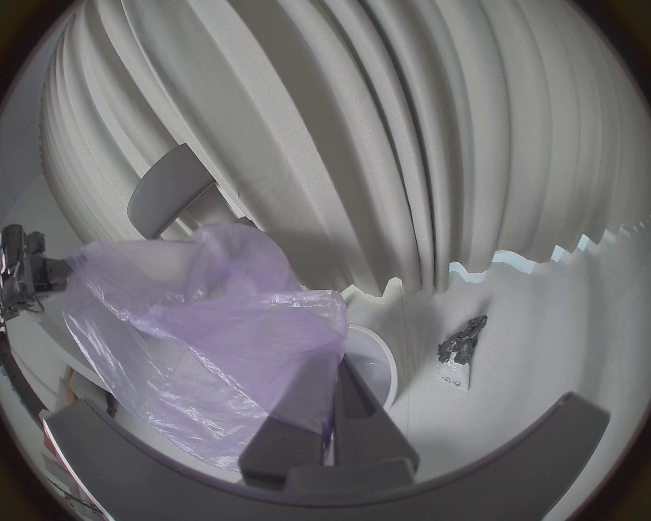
distant one of the spot at pixel column 181, row 171, the spot at pixel column 200, row 124: The spot at pixel column 181, row 171
lens-to-spot at pixel column 178, row 170 distance: 467 millimetres
farther from lens, the spot at pixel column 377, row 244 or the spot at pixel column 231, row 123: The spot at pixel column 377, row 244
camera depth of the spot at pixel column 316, row 160: 324 millimetres
3D distance between the spot at pixel column 178, row 170 and the spot at pixel column 181, row 171: 13 millimetres
viewer distance to the spot at pixel column 326, row 177: 343 millimetres
